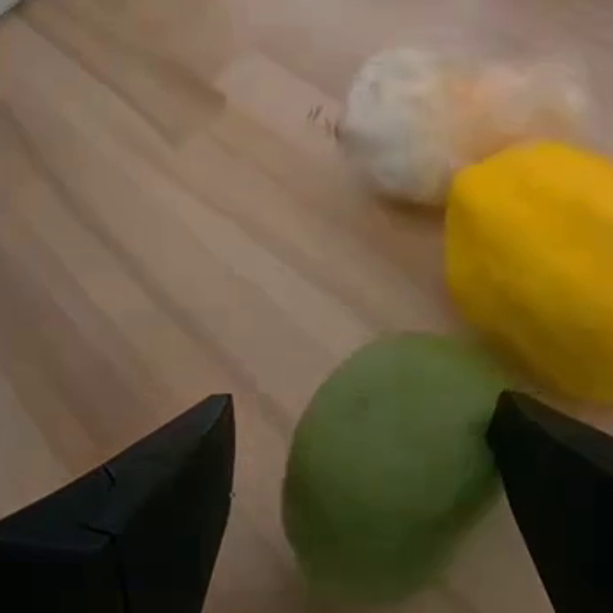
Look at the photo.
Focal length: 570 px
Q1. Are both of these false from the camera's view: 'the yellow fruit located at (585, 264) is right of the gripper' and 'the gripper is left of the yellow fruit located at (585, 264)'?
A1. No

Q2. Measuring horizontal pixel position from the image's left edge, is the yellow fruit located at (585, 264) nearer to that edge than the green oval fruit located at (392, 459)?
A2. No

